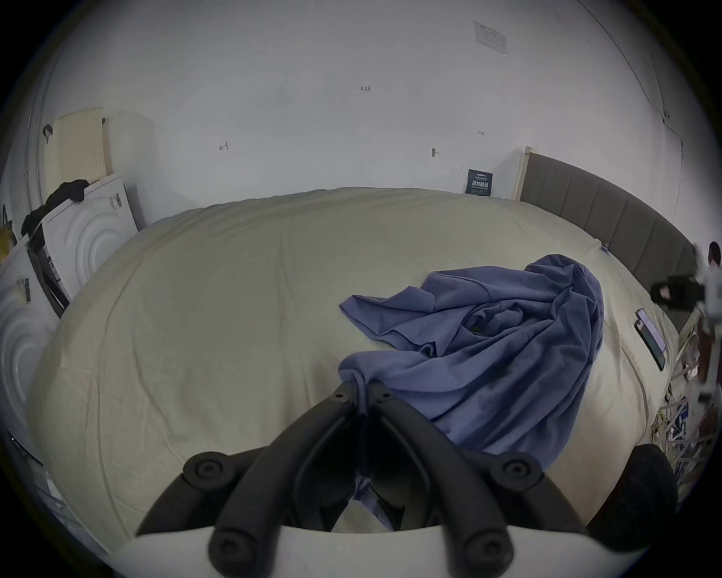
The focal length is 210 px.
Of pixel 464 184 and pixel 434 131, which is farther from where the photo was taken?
pixel 464 184

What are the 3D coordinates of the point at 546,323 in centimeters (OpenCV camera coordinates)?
(25.7, 4.6, 22.1)

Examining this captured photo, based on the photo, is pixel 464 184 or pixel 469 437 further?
pixel 464 184

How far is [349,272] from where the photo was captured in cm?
34.2

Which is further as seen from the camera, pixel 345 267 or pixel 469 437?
pixel 345 267

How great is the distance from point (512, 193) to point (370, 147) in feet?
2.98

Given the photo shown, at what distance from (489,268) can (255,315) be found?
1.177 feet

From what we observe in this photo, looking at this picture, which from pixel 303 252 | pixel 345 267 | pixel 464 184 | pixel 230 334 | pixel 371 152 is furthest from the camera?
pixel 464 184

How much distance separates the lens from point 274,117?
26.03 inches

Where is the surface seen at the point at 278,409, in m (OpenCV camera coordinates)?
(-0.078, 0.114, 0.173)

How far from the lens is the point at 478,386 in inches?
7.07

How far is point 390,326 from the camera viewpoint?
24.7 cm

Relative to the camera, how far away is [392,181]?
3.030 ft

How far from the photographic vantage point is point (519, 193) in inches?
37.27

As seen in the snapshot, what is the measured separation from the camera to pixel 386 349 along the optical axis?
0.23 meters

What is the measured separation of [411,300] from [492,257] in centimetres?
27.0

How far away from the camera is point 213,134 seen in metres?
0.63

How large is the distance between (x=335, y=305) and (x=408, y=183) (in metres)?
0.89

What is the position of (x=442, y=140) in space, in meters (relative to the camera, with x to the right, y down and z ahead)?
(0.389, -0.718, 0.818)

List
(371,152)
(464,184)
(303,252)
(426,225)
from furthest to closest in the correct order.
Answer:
(464,184) > (371,152) > (426,225) > (303,252)

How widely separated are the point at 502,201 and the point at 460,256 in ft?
2.42

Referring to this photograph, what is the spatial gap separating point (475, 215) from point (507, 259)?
0.897ft

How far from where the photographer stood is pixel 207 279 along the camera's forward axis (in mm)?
326
